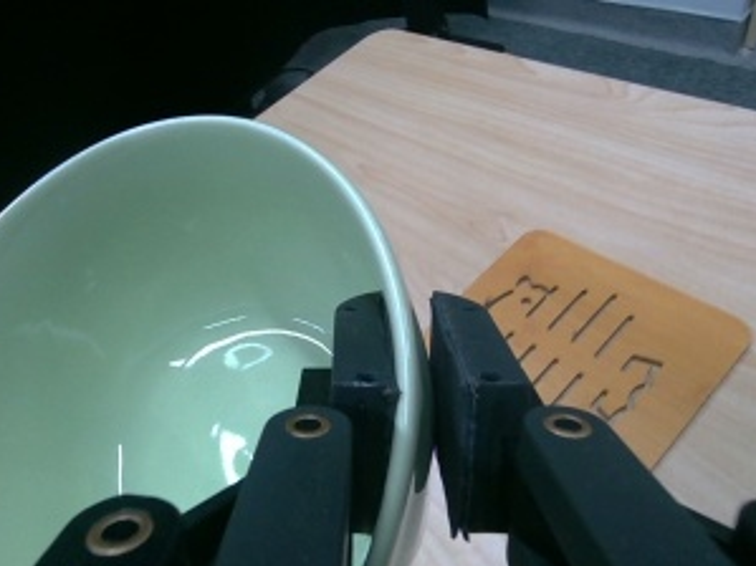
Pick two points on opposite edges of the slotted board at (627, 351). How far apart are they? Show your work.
True size ≈ 13.8 cm
Edge pixels: (491, 266), (703, 399)
Size in the image = √((703 − 491)² + (399 − 266)²) = 250 px
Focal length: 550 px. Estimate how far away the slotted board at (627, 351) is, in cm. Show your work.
Distance = focal length × true size ÷ size in the image = 550 × 13.8 ÷ 250 = 30.4 cm
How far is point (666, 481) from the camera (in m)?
0.25
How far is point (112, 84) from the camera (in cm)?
108.2
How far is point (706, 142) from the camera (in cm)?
37.1
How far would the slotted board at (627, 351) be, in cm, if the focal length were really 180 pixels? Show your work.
Distance = focal length × true size ÷ size in the image = 180 × 13.8 ÷ 250 = 9.9 cm
